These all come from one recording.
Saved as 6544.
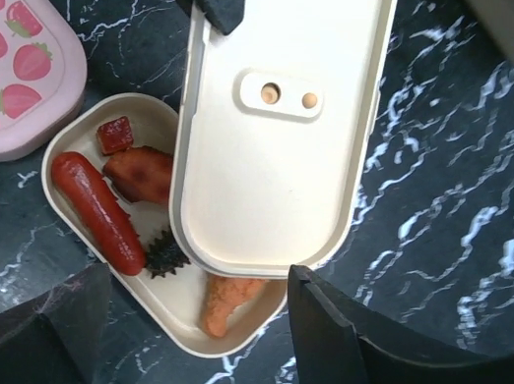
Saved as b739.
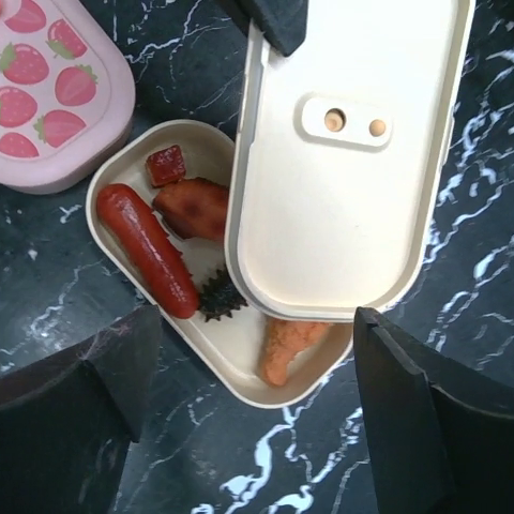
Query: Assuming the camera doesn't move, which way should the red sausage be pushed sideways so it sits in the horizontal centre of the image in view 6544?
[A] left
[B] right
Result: [B] right
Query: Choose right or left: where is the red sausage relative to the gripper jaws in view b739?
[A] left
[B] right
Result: [A] left
